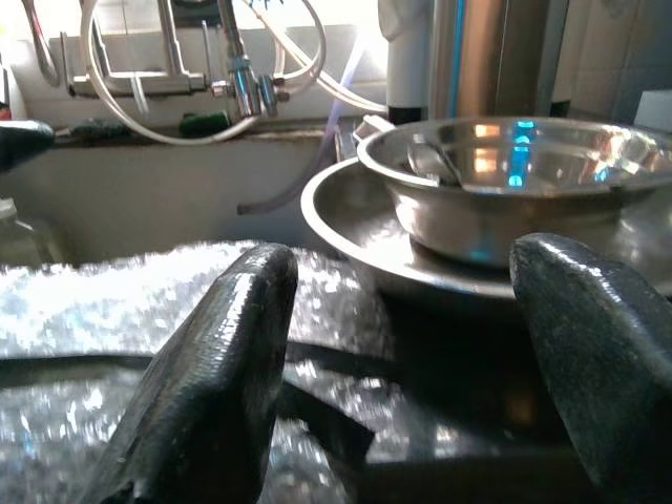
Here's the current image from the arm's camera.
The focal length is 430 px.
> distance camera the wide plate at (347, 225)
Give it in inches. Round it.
~9 in
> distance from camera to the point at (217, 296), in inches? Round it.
~3 in
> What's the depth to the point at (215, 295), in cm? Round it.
~7 cm
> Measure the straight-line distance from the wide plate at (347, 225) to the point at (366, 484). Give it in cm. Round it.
~14 cm
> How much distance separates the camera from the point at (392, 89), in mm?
~455 mm
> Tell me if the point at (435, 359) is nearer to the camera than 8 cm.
no
